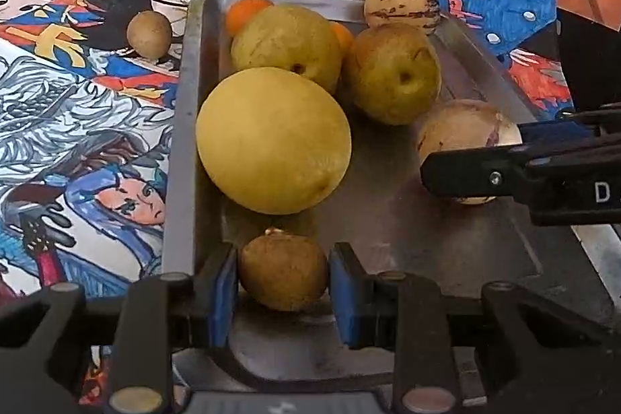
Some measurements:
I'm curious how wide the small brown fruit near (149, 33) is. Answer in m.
Somewhere near 0.028 m.
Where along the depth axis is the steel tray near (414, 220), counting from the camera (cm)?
20.7 cm from the camera.
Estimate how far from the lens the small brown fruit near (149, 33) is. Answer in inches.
The camera is 10.6 in from the small brown fruit near (149, 33).
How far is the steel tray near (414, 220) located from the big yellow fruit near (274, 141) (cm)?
I get 7.7 cm.
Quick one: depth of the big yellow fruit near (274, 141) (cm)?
Around 17.2 cm.
